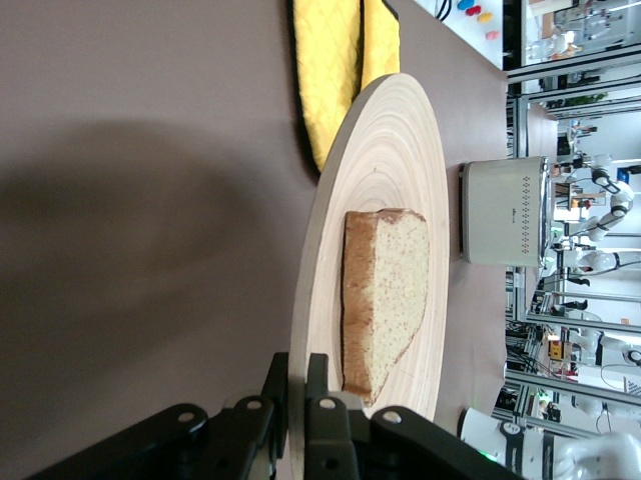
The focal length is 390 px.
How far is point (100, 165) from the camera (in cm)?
23.3
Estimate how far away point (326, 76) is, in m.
0.405
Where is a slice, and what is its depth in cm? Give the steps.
Pixel: (386, 254)
Edges: (381, 388), (387, 209)
Size in pixels = √((387 - 381)² + (388 - 209)²) = 179 px
Actual size ≈ 10.8 cm
Distance from the camera = focal length × actual size / size in pixels = 390 × 10.8 / 179 = 23.5 cm
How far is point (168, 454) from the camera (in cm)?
10.2
